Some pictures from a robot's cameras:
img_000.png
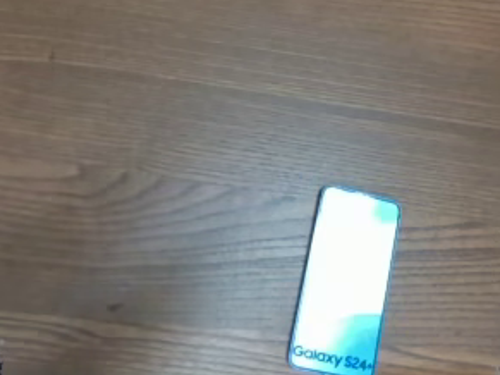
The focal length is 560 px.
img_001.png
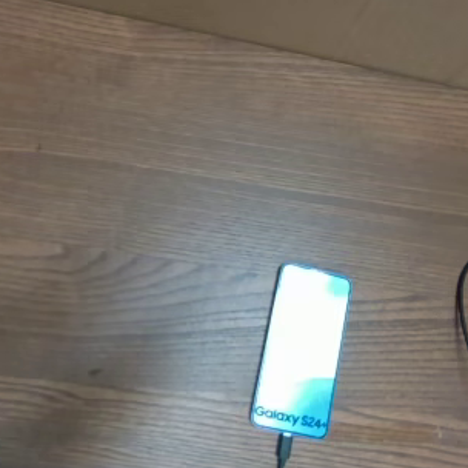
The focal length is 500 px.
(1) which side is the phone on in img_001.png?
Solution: right
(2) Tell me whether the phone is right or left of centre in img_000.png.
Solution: right
